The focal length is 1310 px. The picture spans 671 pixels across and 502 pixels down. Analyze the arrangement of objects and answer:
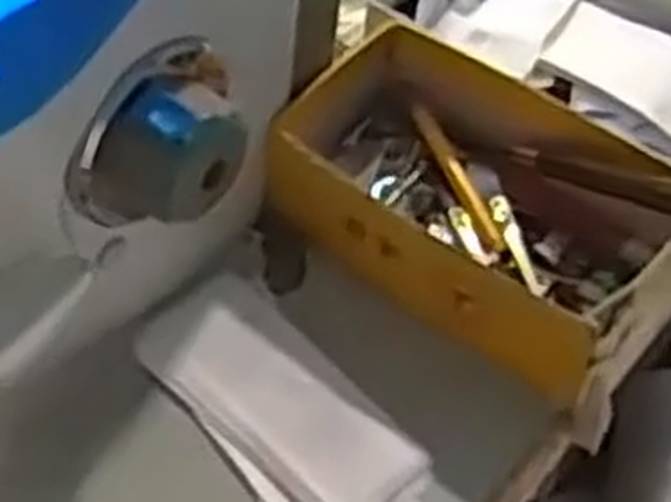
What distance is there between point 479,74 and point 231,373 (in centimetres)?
15.7

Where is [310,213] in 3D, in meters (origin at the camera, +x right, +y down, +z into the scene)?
(-0.009, -0.014, 0.488)

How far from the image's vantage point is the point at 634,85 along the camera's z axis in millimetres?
531

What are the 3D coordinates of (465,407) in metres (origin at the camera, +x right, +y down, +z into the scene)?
(0.046, 0.056, 0.471)

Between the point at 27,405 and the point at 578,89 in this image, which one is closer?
the point at 27,405

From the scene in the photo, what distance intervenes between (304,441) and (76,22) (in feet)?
0.574

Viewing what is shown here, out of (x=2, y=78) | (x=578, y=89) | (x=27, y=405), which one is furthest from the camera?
(x=578, y=89)

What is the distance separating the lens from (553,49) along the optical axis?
541 millimetres

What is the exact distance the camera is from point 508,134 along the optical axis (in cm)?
51.6

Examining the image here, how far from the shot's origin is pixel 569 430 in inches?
18.46

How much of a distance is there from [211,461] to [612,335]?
0.143 m

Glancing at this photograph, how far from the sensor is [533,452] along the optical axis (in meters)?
0.462

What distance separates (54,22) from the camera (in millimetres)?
340

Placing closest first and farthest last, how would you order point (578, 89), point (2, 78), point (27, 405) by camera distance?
point (2, 78)
point (27, 405)
point (578, 89)

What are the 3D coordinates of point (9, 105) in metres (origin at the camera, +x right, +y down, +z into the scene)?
(-0.085, -0.038, 0.338)

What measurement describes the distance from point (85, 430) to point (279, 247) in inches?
4.14

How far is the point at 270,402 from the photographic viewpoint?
459 millimetres

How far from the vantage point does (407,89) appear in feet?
1.759

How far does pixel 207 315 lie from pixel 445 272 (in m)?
0.090

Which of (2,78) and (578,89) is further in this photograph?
(578,89)

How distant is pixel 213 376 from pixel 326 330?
0.051 meters

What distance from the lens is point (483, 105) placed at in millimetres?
521
